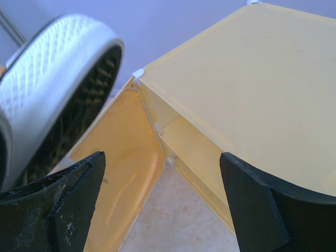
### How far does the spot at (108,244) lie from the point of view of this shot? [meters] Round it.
0.50 m

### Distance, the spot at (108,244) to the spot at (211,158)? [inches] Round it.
13 in

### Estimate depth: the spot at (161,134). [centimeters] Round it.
54 cm

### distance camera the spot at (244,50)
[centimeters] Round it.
38 cm

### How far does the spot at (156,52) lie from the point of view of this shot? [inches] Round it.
29 in

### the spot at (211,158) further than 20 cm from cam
Yes

